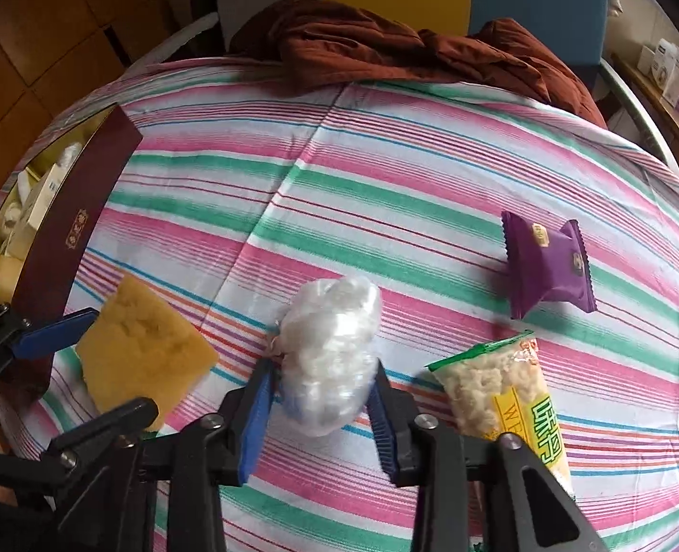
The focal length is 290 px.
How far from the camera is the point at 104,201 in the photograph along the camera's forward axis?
0.198 m

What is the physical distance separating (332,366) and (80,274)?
22.4 cm

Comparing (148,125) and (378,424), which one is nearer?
(378,424)

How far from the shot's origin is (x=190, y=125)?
228mm

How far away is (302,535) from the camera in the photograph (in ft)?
0.318

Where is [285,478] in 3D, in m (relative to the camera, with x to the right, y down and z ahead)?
(-0.023, 0.093, 0.111)

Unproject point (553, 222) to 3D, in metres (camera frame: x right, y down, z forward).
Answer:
(0.149, -0.038, 0.161)

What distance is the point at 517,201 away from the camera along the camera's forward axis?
0.168 m

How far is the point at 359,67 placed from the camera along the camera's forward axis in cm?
19.9

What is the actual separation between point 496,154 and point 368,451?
213mm

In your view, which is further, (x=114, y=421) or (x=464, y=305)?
(x=464, y=305)

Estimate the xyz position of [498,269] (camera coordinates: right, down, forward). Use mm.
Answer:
(91, -4, 150)

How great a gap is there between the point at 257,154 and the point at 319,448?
192 mm

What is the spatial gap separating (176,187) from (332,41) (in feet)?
0.610

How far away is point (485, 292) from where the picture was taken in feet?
0.476

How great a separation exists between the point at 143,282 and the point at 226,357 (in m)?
0.081

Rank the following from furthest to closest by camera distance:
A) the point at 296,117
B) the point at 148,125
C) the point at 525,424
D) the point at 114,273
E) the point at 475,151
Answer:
the point at 148,125, the point at 296,117, the point at 475,151, the point at 114,273, the point at 525,424

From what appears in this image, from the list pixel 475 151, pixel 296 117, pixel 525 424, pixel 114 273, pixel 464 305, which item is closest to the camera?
pixel 525 424

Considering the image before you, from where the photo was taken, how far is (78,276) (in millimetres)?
170

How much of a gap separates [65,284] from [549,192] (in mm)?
383

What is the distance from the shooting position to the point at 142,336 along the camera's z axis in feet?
0.353

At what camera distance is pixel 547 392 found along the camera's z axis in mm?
101

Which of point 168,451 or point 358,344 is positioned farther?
point 358,344
